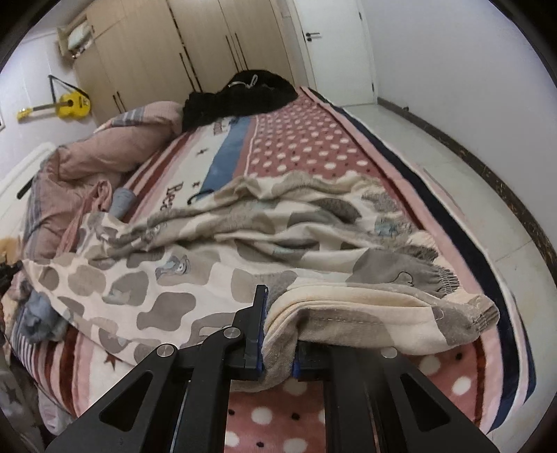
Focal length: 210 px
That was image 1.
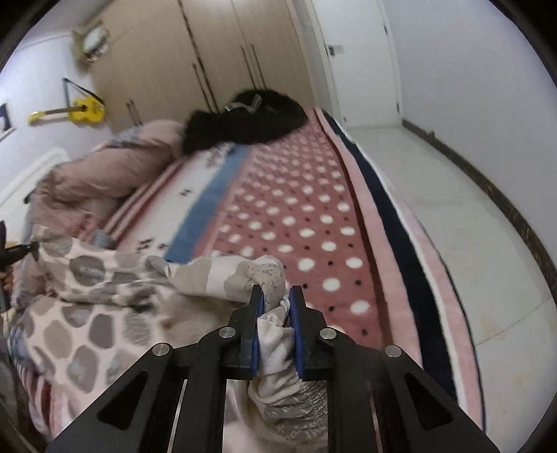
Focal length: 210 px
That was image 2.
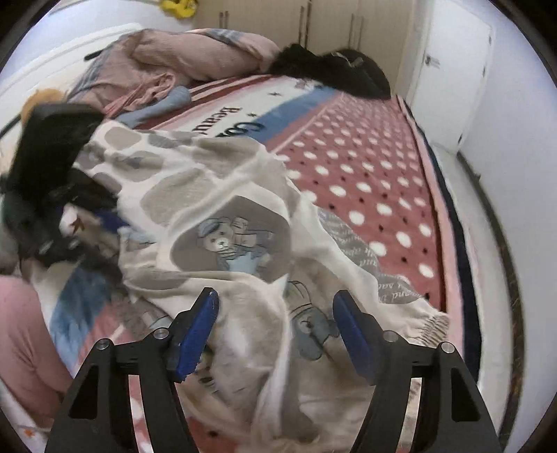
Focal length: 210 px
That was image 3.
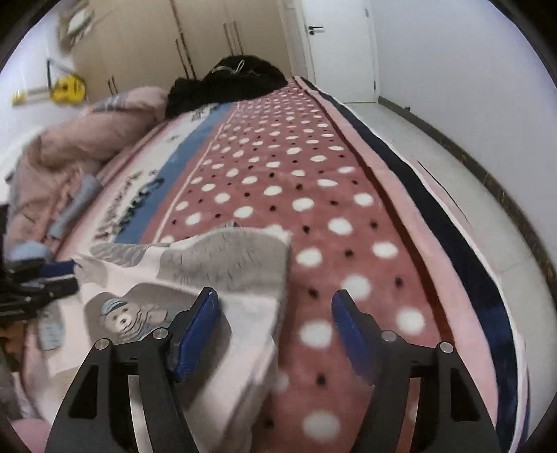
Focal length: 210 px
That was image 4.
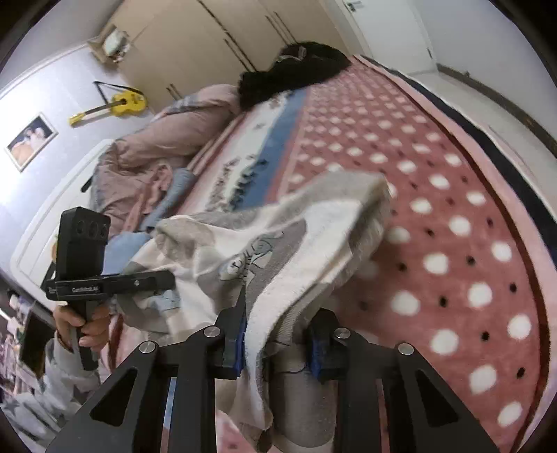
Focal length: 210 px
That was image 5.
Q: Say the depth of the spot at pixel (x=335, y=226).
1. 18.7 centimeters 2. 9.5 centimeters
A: 2
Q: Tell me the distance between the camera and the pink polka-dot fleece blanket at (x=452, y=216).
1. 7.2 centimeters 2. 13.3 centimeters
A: 2
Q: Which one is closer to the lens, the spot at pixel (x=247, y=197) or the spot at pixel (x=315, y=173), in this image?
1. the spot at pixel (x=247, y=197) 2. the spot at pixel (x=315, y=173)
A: 2
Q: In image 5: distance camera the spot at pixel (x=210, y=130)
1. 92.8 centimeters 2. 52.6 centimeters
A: 1
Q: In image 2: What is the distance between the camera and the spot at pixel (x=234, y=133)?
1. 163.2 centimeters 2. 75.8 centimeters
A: 2
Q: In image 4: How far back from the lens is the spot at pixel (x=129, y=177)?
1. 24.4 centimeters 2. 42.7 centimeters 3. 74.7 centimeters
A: 2
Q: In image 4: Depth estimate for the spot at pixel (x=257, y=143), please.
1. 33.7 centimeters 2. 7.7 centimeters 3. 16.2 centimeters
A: 1
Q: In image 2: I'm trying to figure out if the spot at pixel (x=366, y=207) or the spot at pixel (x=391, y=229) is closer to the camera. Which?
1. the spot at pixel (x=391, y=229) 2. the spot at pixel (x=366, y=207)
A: 1
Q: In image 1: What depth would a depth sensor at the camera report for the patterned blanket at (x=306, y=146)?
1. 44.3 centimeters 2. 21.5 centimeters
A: 1
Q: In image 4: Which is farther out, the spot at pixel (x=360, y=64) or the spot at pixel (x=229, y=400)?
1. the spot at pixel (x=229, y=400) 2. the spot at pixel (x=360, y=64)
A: 2
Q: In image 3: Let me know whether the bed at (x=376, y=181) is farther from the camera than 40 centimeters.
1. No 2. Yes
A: 1
